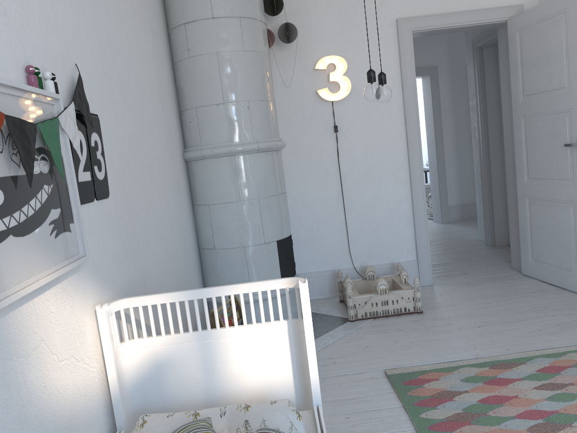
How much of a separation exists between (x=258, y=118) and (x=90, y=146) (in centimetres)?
185

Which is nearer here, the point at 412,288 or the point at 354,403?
the point at 354,403

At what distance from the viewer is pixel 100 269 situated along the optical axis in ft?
5.53

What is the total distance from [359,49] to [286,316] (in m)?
2.16

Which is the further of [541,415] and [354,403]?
[354,403]

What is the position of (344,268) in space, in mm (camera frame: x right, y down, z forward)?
(466, 399, 4197)

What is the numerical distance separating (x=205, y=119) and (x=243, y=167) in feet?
1.34

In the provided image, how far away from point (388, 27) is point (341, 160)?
1.10 meters

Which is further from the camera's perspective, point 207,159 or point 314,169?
point 314,169

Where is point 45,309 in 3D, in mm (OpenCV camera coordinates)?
(-618, 227, 1273)

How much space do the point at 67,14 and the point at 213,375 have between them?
1.31 meters

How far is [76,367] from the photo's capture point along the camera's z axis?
1.41 metres

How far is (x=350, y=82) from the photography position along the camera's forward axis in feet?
13.0

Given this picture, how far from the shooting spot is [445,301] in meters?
3.74

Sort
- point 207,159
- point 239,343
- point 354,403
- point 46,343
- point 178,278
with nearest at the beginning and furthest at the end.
point 46,343 < point 239,343 < point 354,403 < point 178,278 < point 207,159

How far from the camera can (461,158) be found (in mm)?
7117

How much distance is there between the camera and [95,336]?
157 cm

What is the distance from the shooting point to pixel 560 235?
366 cm

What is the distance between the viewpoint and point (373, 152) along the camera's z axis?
4081 mm

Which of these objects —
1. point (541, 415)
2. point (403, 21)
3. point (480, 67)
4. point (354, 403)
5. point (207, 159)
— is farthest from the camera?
point (480, 67)

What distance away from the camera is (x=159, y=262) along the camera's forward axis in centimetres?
249

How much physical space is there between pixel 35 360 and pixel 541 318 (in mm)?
2993

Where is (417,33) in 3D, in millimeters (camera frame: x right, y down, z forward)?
(1033, -1499, 4008)
